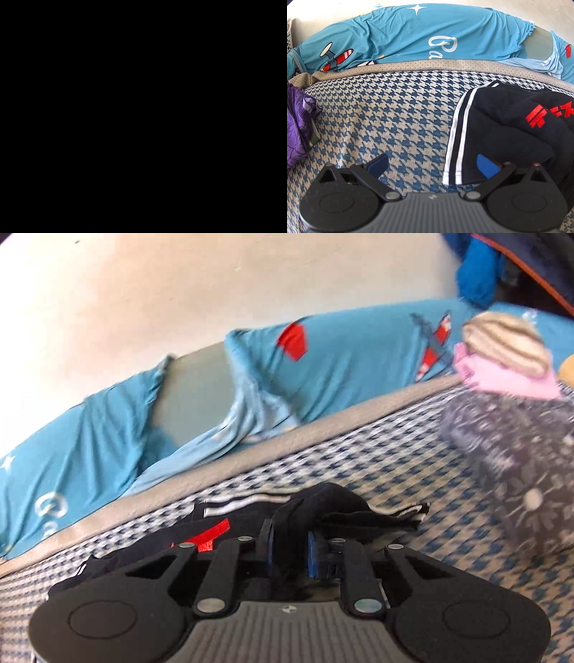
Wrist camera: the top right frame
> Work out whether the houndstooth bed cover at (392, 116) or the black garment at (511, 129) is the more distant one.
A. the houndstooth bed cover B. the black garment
A.
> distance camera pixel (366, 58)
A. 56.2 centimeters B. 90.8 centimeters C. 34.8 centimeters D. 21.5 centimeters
C.
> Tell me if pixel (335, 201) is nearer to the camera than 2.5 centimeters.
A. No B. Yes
A.
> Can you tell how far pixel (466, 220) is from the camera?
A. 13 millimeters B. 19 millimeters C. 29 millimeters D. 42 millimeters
D.
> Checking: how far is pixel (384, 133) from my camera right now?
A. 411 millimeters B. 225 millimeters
B.
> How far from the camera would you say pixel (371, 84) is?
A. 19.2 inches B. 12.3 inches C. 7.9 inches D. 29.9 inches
B.
